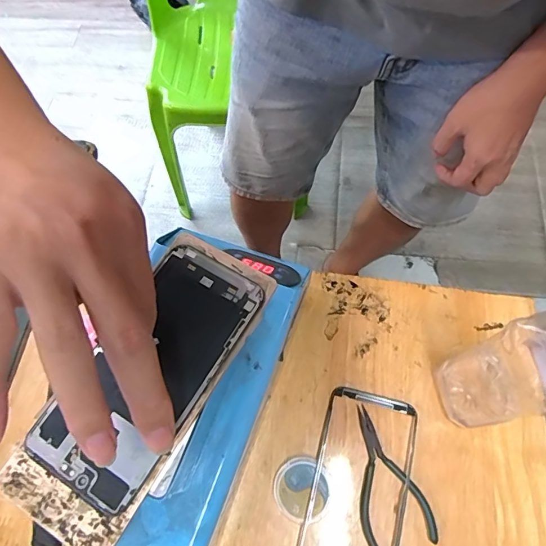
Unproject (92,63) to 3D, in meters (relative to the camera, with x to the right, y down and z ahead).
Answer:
(-0.647, -0.750, 1.560)

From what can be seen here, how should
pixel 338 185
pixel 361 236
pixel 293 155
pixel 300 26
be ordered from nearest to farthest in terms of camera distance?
pixel 300 26 → pixel 293 155 → pixel 361 236 → pixel 338 185

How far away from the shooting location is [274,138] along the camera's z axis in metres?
0.622

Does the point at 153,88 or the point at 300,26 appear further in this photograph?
the point at 153,88

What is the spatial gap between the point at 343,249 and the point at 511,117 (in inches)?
22.42

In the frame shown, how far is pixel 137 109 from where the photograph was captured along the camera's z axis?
4.917 feet

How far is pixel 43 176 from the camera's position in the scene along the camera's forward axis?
0.207 metres

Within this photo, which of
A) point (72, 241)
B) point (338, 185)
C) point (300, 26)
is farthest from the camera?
point (338, 185)

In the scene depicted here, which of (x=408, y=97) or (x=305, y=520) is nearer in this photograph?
(x=305, y=520)

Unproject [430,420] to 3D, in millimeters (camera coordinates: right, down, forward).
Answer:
(138, 129, 383)

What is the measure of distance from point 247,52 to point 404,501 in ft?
1.688

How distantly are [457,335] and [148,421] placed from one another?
313 mm

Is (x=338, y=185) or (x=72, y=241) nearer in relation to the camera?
(x=72, y=241)

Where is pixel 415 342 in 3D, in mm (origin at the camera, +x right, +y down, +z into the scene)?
(134, 65, 411)

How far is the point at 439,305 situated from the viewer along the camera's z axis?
42.5cm

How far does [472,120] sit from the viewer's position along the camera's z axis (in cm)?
47.2

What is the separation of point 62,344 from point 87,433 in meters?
0.040

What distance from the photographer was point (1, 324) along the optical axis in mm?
171

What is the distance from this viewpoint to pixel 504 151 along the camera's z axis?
48.9cm

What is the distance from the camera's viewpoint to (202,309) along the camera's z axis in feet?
0.931

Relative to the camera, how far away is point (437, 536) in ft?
1.128

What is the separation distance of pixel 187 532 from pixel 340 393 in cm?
17.1

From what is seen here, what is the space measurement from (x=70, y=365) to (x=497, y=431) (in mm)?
355
